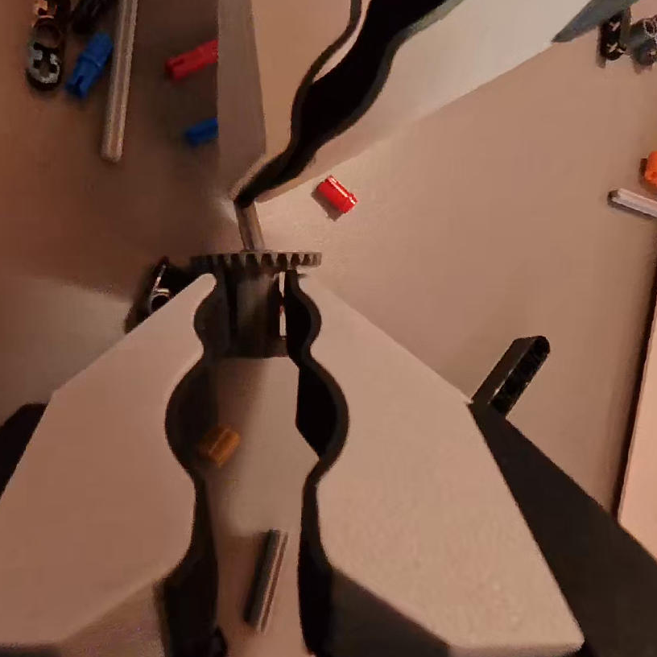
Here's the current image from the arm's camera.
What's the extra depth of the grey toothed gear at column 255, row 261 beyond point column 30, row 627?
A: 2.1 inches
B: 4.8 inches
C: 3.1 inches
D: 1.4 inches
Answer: C
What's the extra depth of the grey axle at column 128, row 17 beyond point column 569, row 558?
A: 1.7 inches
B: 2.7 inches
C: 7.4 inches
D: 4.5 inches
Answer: B
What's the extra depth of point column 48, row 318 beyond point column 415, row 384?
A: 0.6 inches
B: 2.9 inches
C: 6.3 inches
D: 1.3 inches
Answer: D
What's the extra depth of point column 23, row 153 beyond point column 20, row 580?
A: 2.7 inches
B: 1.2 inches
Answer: A
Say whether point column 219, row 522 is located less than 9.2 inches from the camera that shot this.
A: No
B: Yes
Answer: B
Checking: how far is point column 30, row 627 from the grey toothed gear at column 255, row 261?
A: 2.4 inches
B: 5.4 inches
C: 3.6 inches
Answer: C
